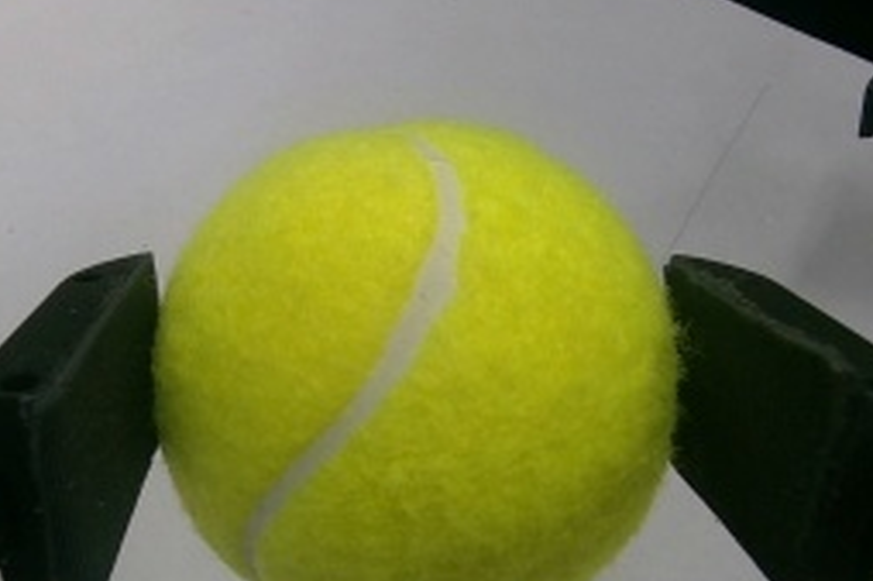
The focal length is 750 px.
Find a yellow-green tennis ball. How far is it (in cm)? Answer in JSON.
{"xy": [414, 362], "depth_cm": 6.8}
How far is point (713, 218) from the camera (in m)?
0.308
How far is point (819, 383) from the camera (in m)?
0.078
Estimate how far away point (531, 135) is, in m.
0.319
